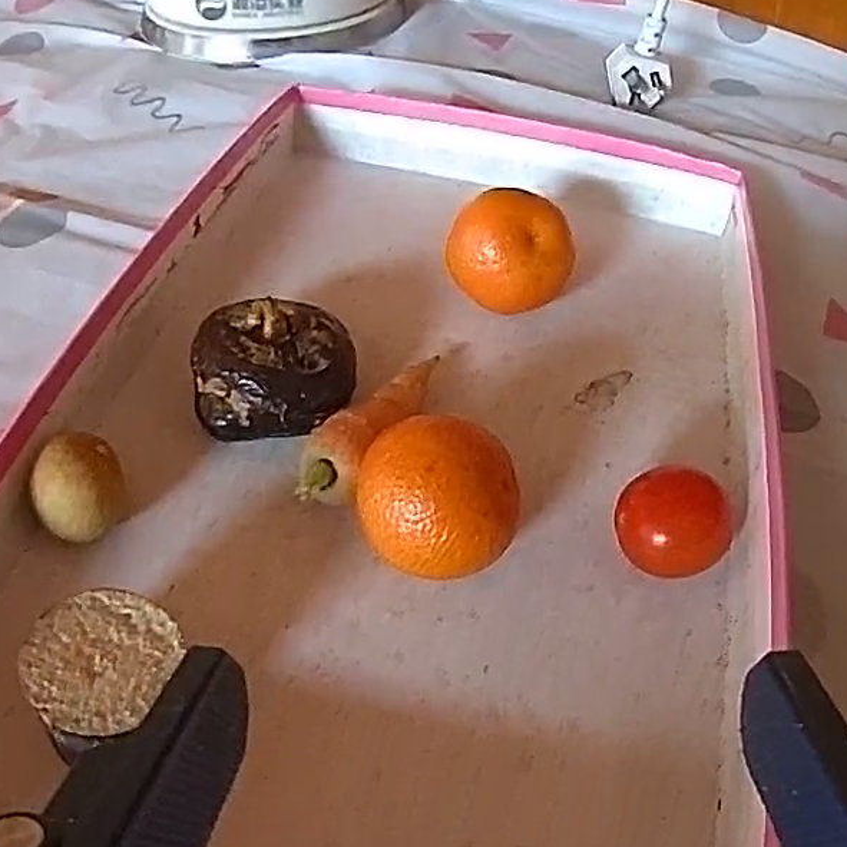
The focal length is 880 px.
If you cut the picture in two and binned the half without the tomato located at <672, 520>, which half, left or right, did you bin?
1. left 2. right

1

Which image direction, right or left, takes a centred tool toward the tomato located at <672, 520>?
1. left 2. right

2

